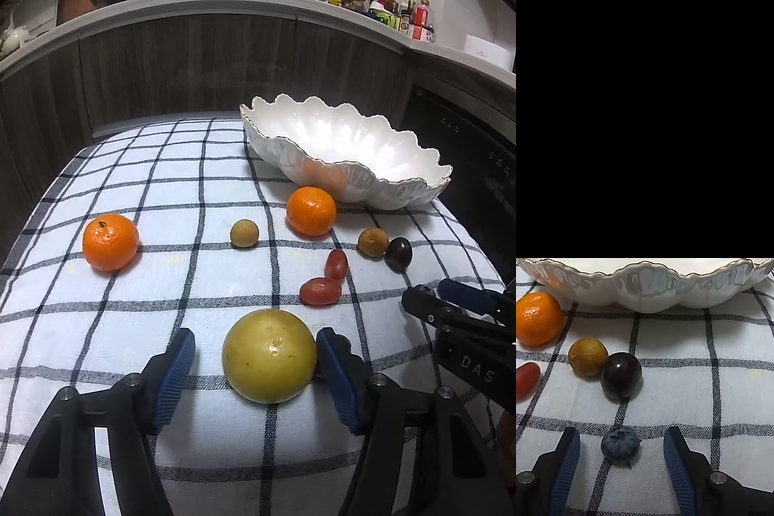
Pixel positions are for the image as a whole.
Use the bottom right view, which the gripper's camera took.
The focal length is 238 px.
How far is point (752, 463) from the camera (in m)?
0.115
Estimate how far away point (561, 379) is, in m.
0.164
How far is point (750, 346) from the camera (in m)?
0.168
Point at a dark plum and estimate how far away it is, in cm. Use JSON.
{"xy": [620, 375], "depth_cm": 14.2}
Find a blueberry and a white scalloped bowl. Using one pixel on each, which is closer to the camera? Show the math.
Blueberry: at (620, 444), depth ≈ 11.9 cm
White scalloped bowl: at (656, 293), depth ≈ 14.4 cm
Depths: 11.9 < 14.4
Closer: blueberry
